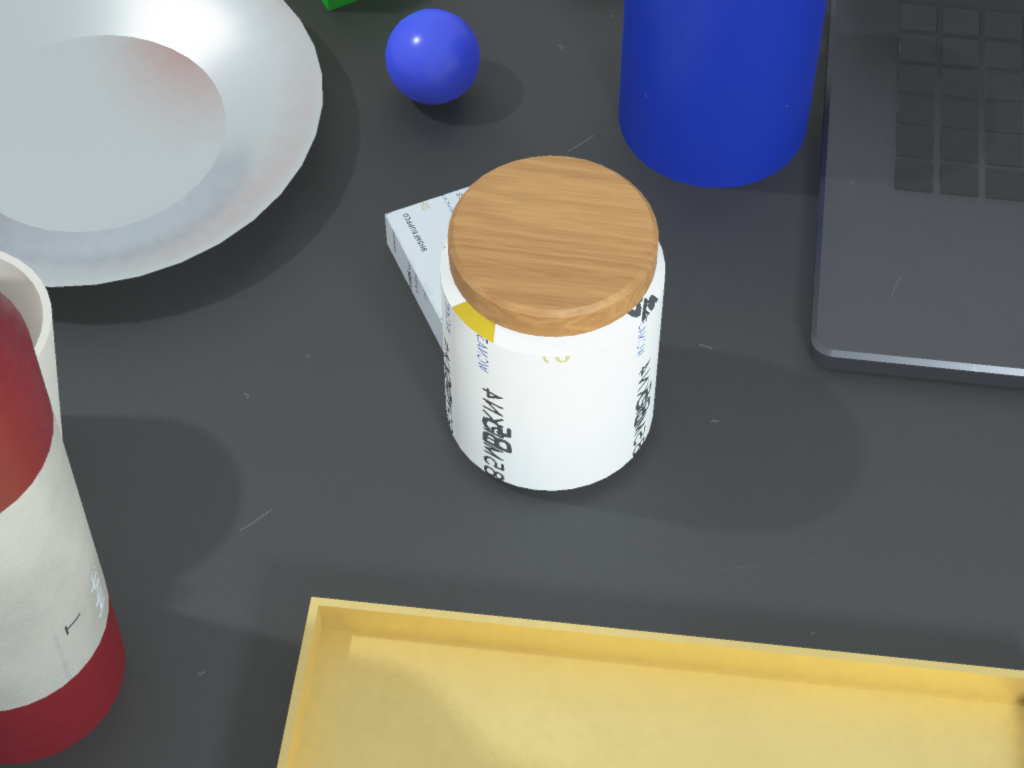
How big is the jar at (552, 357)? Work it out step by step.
True size: about 13.0 cm
Endpoints: (552, 156), (552, 490)
Size in pixels = 490 - 156 = 334 px
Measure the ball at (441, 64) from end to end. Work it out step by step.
True size: about 4.1 cm
Endpoints: (399, 22), (466, 89)
Size in pixels = sqrt((466 - 399)^2 + (89 - 22)^2) = 95 px
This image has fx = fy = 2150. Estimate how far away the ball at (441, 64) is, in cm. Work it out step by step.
Distance from the camera = focal length * true size / size in pixels = 2150 * 4.1 / 95 = 92.8 cm
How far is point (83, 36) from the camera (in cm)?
97.2
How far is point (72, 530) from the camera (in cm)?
69.8
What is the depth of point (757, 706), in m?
0.77
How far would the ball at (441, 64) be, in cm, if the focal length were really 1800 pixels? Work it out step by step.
Distance from the camera = focal length * true size / size in pixels = 1800 * 4.1 / 95 = 77.7 cm
